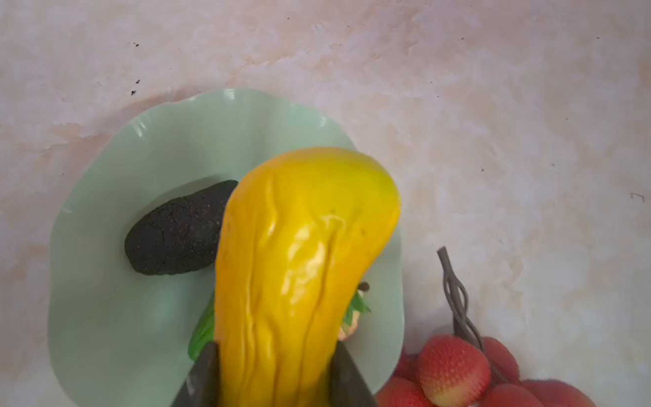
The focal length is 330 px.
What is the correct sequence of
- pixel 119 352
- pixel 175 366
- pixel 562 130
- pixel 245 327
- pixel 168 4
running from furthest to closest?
pixel 562 130 → pixel 168 4 → pixel 175 366 → pixel 119 352 → pixel 245 327

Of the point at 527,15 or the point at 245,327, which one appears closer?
the point at 245,327

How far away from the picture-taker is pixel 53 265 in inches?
6.95

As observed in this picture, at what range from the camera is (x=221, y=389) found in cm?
8.4

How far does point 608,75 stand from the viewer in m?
0.427

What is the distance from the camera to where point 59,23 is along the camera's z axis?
278mm

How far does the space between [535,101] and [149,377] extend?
1.414 feet

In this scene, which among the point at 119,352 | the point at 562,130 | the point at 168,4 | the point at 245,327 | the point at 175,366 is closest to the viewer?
the point at 245,327

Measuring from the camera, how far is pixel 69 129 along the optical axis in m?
0.257

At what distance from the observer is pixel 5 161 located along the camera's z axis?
0.238m

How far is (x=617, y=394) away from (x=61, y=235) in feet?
1.399

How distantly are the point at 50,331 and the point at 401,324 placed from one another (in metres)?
0.204

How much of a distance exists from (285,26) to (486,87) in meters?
0.225

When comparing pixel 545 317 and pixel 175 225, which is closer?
pixel 175 225

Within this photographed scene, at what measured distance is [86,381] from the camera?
6.88 inches

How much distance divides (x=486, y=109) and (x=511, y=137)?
0.036 metres

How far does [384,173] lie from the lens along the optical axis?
102mm

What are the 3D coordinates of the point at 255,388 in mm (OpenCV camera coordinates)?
(-17, 40, 79)

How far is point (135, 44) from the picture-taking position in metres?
0.293

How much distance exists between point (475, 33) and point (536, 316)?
282 mm

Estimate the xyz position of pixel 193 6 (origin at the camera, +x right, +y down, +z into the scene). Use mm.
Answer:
(-141, -196, 320)

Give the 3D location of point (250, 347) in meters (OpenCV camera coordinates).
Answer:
(-0.018, 0.031, 0.080)

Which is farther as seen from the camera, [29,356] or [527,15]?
[527,15]
